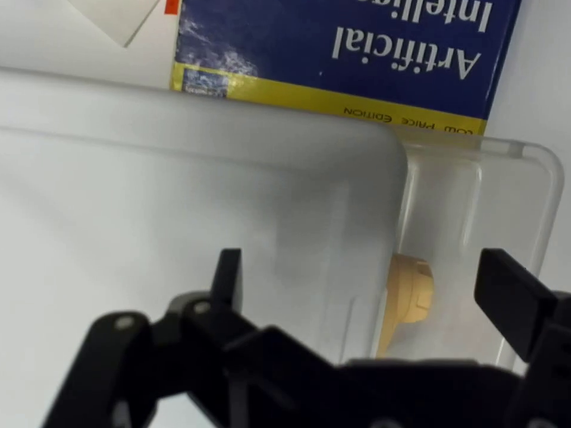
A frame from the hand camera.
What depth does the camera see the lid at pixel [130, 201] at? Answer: roughly 18.1 cm
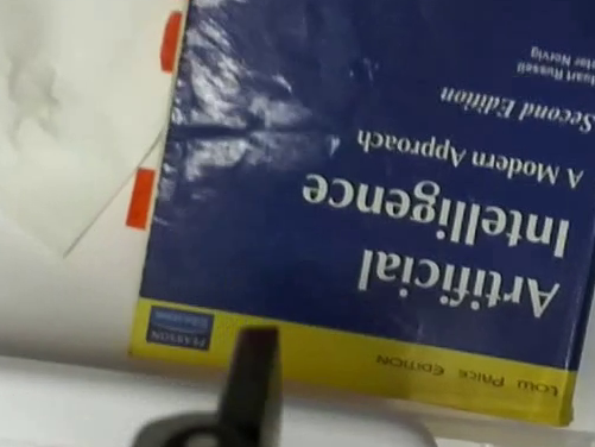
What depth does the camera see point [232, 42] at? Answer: roughly 35.0 cm
